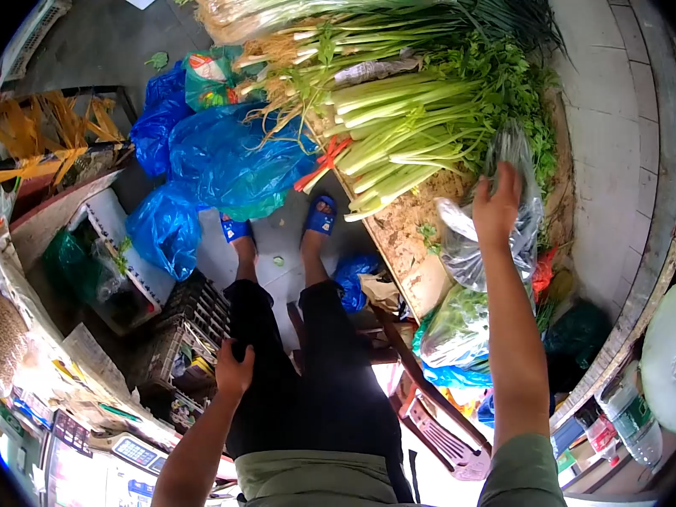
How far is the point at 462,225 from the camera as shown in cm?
46.4

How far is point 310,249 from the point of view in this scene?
101.2 cm

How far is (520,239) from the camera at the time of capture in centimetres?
44.7

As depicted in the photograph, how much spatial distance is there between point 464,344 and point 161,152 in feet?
3.697

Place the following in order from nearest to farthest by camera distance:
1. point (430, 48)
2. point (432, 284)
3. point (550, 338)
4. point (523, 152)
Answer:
1. point (430, 48)
2. point (523, 152)
3. point (432, 284)
4. point (550, 338)

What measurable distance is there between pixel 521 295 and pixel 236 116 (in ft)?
2.494

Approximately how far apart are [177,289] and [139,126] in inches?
27.77

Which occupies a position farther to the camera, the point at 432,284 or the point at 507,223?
the point at 432,284

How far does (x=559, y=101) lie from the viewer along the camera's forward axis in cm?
48.2

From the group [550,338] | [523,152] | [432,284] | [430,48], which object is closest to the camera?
[430,48]

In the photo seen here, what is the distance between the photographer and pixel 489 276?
374 mm

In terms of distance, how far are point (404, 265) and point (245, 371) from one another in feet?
1.472

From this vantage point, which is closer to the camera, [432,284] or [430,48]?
[430,48]

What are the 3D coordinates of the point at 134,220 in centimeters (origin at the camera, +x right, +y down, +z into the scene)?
(-78.9, -12.9, 77.1)

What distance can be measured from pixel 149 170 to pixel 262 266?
64.6 centimetres

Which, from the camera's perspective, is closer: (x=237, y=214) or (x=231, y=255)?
(x=237, y=214)

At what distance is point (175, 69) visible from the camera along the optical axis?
62.1cm

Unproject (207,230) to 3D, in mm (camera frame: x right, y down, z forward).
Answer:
(-553, -96, 998)

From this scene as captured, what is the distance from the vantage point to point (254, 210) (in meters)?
0.793

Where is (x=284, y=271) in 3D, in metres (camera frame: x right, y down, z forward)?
(-0.246, 0.080, 1.169)

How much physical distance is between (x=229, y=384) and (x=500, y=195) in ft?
2.087

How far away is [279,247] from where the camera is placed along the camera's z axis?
3.646ft

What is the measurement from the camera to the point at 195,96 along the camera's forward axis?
1.868ft
